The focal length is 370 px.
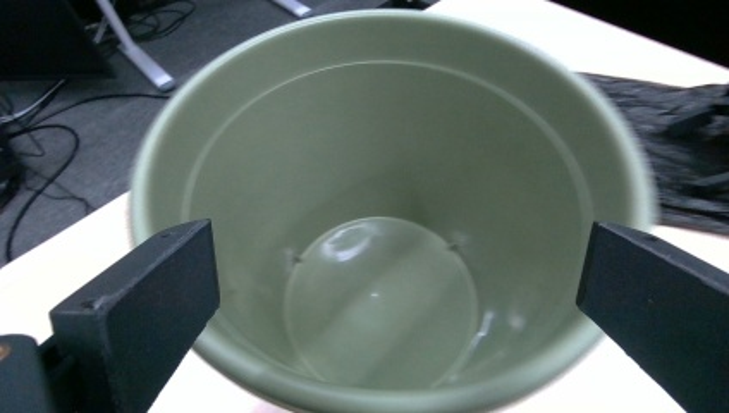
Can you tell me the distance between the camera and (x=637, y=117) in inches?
17.11

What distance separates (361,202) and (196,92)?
12.1 centimetres

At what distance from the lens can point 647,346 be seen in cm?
7.2

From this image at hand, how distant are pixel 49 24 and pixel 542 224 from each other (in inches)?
67.48

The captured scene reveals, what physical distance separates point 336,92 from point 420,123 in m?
0.057

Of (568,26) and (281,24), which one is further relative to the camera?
(281,24)

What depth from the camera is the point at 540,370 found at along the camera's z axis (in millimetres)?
119

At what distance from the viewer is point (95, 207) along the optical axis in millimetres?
1247

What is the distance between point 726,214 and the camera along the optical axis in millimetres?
357

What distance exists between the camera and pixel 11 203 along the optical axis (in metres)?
1.267

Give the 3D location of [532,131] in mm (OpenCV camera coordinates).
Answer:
(92, -41, 205)

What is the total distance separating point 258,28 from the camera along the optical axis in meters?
1.756

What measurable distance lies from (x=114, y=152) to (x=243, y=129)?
1459 millimetres

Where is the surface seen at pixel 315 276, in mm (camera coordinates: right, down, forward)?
(-32, 45, 245)

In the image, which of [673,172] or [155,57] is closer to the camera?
[673,172]

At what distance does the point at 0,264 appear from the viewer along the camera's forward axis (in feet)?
3.745

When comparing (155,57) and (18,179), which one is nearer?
(18,179)

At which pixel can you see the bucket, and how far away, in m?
(387, 197), 0.258 m
